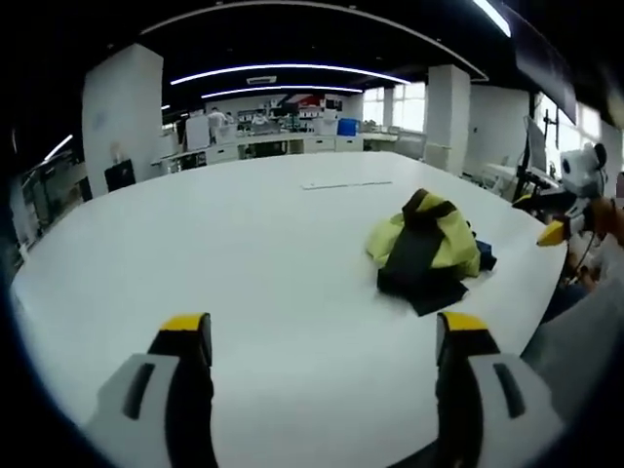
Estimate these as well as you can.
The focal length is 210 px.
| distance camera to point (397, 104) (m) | 5.38 |
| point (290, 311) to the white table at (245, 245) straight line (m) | 0.16 |
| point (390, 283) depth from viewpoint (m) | 0.23 |
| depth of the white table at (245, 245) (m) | 0.33 |
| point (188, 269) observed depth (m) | 0.26 |
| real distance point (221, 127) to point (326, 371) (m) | 2.57 |
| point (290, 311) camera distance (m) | 0.21 |
